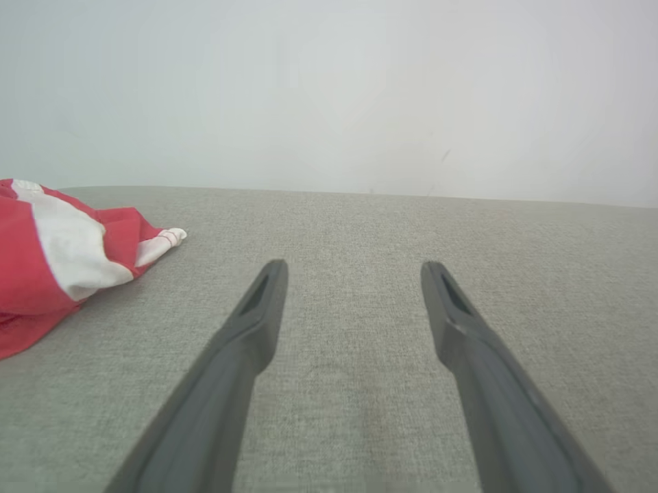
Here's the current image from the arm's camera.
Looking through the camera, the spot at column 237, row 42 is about 46.2 cm away.
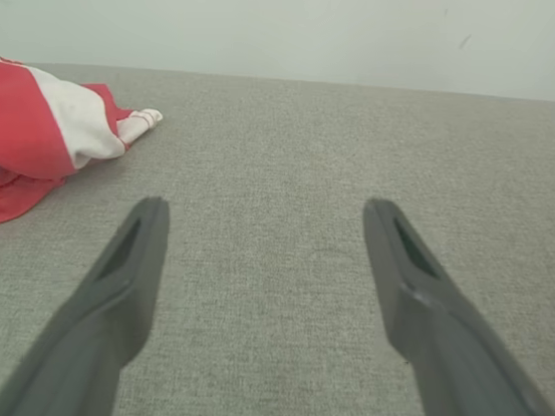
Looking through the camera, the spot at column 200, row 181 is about 28.7 cm away.
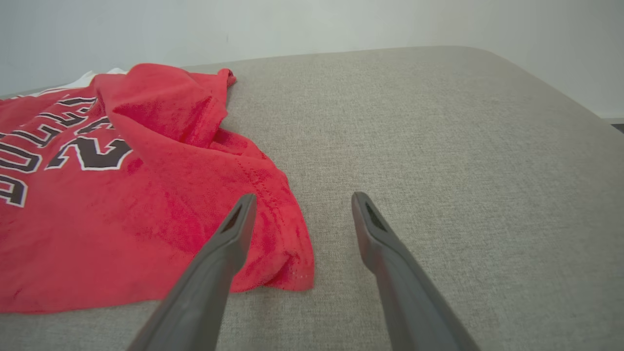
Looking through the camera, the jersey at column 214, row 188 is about 15.0 cm away.
